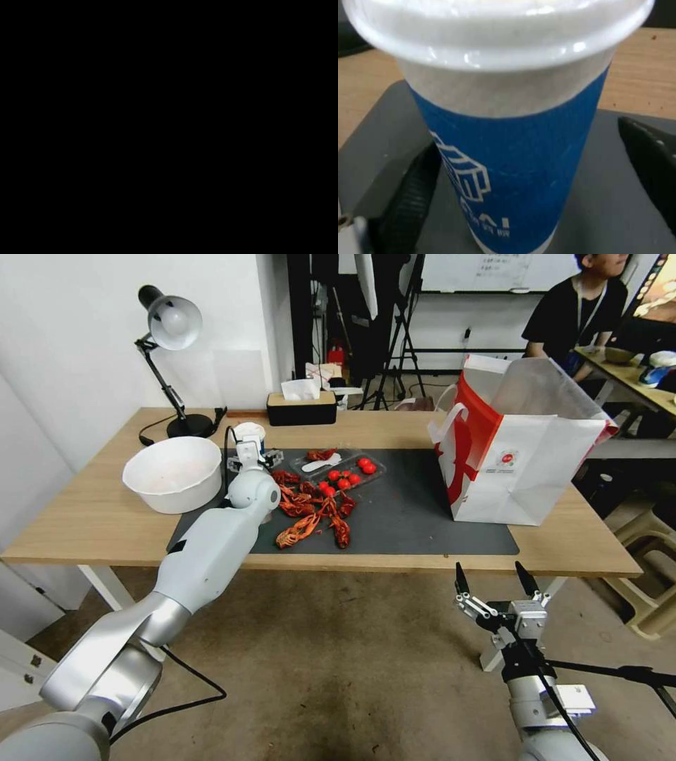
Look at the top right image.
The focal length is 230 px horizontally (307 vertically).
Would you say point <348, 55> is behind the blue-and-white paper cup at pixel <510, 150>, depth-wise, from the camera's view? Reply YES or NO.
YES
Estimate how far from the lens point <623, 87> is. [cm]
Around 23.7 cm.
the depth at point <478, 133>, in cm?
Depth: 6.7 cm.
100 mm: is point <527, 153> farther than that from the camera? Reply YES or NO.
NO
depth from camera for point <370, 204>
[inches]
Looks like 3.2 in.
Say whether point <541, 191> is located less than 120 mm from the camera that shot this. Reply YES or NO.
YES
